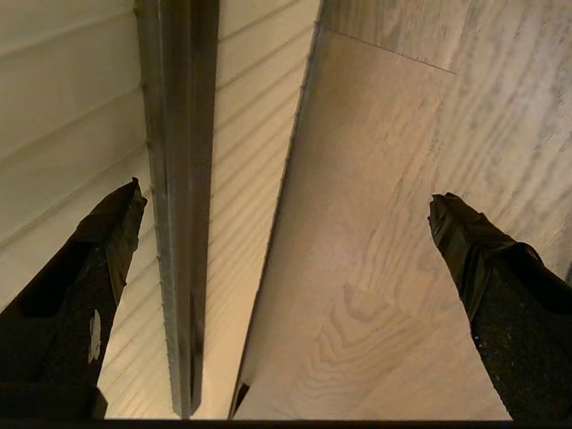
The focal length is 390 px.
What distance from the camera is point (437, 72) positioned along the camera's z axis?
12.72 inches

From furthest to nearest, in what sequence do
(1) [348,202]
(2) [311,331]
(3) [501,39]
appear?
(2) [311,331] > (1) [348,202] > (3) [501,39]

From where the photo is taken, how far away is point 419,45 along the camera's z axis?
317 millimetres

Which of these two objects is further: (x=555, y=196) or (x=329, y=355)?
(x=329, y=355)

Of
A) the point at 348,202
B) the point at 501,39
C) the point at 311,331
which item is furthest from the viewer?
the point at 311,331

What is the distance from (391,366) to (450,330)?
13.4cm

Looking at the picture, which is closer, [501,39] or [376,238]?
[501,39]

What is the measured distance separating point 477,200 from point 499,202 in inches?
0.70

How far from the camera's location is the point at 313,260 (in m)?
0.527

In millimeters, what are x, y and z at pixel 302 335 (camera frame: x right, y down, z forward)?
(26, 202, 652)

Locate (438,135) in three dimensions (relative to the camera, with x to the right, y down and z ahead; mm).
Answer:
(132, -70, 353)

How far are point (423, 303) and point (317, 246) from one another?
0.145 m

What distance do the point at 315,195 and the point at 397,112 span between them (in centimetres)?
13.8

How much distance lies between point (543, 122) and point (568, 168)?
45mm

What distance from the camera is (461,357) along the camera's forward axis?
1.678ft

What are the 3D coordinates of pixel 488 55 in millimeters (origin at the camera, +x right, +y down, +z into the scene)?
(150, -118, 302)

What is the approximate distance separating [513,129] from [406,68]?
98 millimetres

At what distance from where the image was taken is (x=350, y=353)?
0.618 m

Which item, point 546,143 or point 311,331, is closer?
point 546,143

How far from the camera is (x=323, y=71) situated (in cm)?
36.4

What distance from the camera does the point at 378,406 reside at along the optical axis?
676 millimetres

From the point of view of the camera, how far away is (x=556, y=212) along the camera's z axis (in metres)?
0.351

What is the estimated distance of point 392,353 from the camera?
57.0cm
